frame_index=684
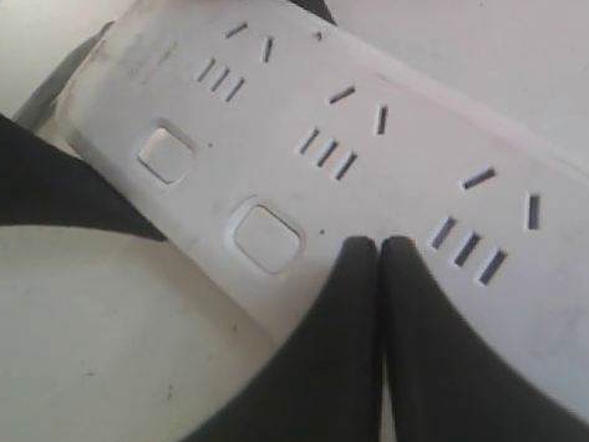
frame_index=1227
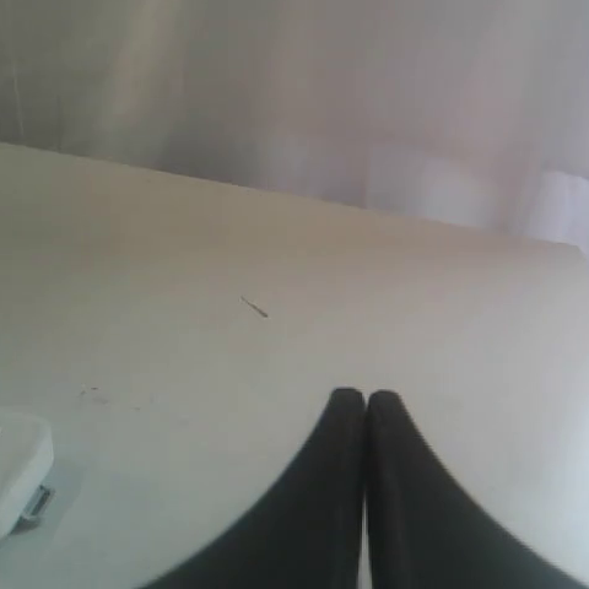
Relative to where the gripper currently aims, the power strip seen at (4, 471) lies 16 cm left and 11 cm down.
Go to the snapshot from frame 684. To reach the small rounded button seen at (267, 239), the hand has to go left.
